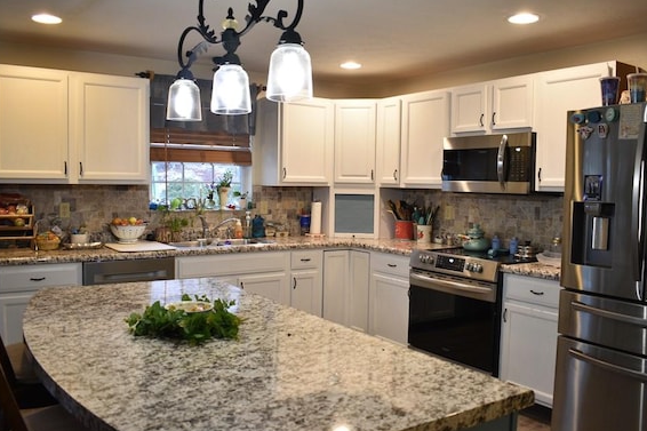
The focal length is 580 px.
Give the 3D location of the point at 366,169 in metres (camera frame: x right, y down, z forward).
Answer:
(0.37, -0.40, 4.99)

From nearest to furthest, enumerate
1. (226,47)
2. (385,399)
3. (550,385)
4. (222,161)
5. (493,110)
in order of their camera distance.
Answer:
(385,399), (226,47), (550,385), (493,110), (222,161)

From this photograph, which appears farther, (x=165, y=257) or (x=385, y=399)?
(x=165, y=257)

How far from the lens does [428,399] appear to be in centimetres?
139

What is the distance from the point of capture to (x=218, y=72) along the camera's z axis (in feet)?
6.81

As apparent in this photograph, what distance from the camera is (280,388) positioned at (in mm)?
1448

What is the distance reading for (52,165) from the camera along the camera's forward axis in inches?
156

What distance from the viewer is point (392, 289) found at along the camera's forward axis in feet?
14.6

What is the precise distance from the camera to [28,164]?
12.8ft

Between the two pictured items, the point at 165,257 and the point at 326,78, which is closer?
the point at 165,257

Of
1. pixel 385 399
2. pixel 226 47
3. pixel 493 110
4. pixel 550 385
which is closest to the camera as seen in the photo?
pixel 385 399

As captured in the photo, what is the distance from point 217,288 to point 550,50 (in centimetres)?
287

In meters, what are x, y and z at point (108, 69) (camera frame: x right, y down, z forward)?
(-1.64, -1.11, 4.45)

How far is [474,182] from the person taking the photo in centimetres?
407

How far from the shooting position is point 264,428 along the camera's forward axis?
121cm

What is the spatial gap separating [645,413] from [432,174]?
7.66ft

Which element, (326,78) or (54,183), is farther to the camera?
(326,78)

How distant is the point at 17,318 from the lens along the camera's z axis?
11.8 feet

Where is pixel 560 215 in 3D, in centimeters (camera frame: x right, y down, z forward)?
(163, 0, 394)

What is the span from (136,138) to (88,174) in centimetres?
42

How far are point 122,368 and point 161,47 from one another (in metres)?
3.18

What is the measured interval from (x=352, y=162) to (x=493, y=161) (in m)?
1.41

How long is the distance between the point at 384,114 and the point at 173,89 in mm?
2771
